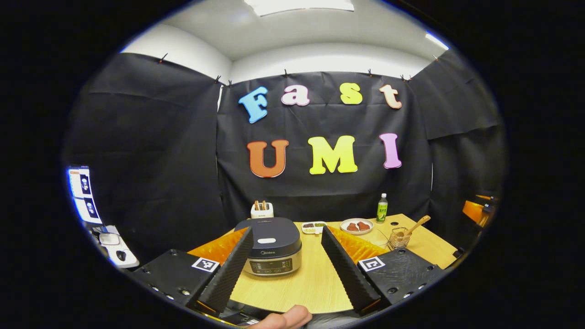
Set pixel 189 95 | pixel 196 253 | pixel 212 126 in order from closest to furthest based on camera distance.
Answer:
pixel 196 253 < pixel 189 95 < pixel 212 126

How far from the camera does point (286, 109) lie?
1.032 meters

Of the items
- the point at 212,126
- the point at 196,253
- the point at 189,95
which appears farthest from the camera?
the point at 212,126

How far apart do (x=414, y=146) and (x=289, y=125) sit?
3.401ft

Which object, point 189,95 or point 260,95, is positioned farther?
point 260,95

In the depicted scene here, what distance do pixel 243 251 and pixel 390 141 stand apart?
3.750ft

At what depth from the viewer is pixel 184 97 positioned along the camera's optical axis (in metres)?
0.708

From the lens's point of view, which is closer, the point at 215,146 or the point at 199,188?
the point at 199,188

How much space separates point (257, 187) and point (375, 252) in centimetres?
99.8

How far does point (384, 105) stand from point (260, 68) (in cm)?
159.9

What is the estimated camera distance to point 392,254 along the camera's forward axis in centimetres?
6.3

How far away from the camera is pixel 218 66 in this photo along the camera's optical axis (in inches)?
53.47

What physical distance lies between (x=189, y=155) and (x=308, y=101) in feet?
3.179

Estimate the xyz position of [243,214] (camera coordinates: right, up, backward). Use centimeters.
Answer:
(-38.0, -42.4, -103.2)

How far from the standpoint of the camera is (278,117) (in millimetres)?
1039

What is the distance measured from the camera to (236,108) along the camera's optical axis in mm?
1071

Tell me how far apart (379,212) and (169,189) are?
1285 millimetres

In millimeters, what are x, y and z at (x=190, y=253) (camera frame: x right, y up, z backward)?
(-78, -76, -70)

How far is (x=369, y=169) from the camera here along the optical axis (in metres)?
0.927

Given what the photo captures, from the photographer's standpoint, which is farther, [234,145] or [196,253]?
[234,145]

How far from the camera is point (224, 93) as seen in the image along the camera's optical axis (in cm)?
107.1

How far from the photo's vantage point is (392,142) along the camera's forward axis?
34.91 inches

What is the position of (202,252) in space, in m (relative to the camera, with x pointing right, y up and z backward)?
(-0.070, -0.076, -0.078)
